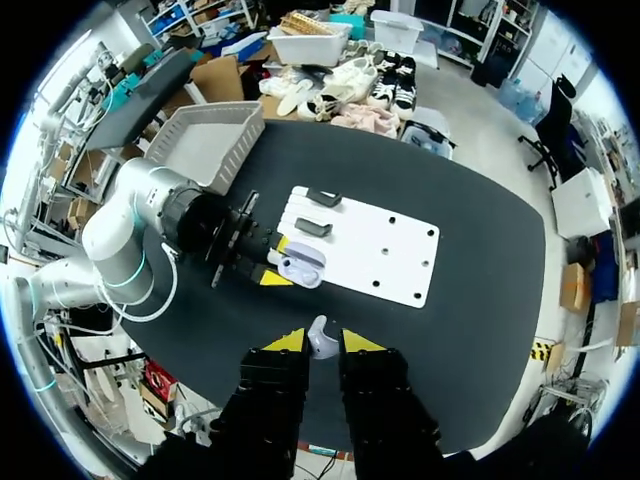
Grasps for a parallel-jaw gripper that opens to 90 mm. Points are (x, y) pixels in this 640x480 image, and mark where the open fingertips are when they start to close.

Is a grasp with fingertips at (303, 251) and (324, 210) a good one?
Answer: No

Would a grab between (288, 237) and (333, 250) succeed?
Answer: No

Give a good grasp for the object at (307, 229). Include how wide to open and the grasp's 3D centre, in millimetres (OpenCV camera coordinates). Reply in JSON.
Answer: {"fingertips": [[293, 229], [336, 230]], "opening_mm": 79, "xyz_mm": [-18, -38, 377]}

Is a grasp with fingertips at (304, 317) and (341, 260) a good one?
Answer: No

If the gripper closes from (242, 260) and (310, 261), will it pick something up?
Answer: No

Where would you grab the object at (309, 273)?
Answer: [[272, 297], [303, 237]]

